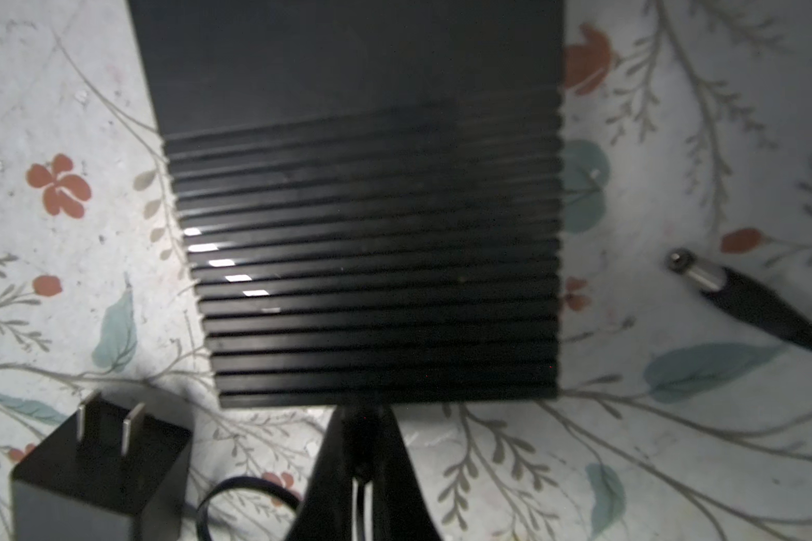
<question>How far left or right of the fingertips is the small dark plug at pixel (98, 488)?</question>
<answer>0.066 m left.</answer>
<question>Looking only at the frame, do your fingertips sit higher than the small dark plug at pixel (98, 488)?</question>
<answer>Yes.</answer>
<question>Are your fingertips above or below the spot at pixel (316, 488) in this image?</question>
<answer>Above.</answer>
